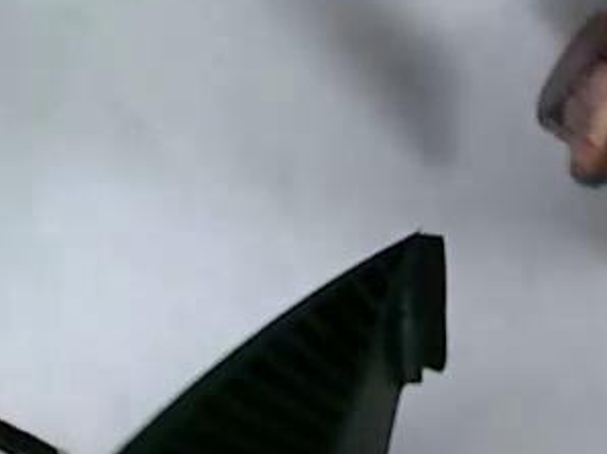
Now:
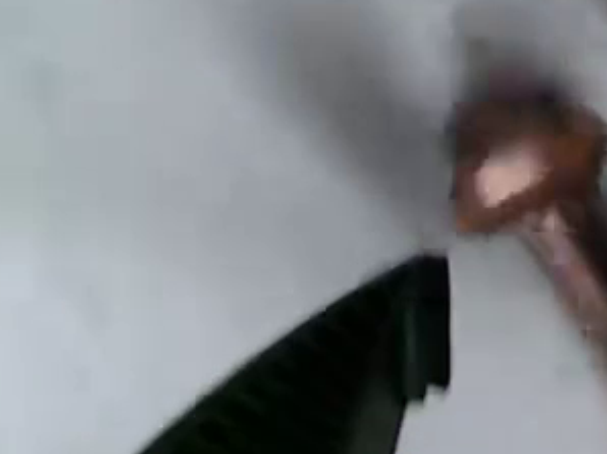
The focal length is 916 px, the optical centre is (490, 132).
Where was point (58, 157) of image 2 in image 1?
[243, 44]
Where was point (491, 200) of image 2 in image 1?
moved
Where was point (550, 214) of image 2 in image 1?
moved
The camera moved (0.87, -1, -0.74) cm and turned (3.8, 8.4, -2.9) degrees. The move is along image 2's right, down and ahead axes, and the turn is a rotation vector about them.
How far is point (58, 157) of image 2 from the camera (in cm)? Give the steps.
Same point in image 1: (243, 44)
Lens distortion: small
Without the rotation = (243, 44) rotated by (-3.8, -8.4, 2.9) degrees = (97, 86)
Disparity in y = 86 - 157 = -71 px
Pixels from centre = 86 - 132 = -46 px
Depth = (focal length * move down - pixels from centre * move ahead) / disparity = (916 * (-1) - (-46) * (-0.74)) / (-71) = (-916 - 34.04) / (-71) = -950.04 / (-71) = 13.4 cm
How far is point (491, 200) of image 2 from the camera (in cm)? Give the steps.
Same point in image 1: it moved, so can't triangulate
Estimated depth ~ 10.5 cm
